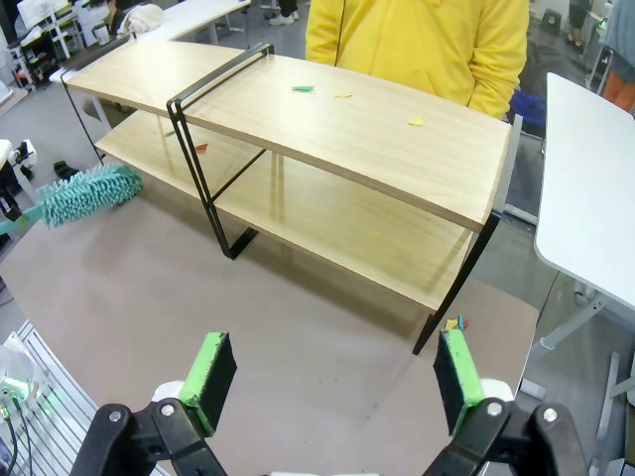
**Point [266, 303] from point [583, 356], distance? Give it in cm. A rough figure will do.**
147

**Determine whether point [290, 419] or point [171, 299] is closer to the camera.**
point [290, 419]

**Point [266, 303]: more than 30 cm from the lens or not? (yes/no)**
yes

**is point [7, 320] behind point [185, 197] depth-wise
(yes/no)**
yes

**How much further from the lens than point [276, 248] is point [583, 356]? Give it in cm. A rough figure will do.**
53

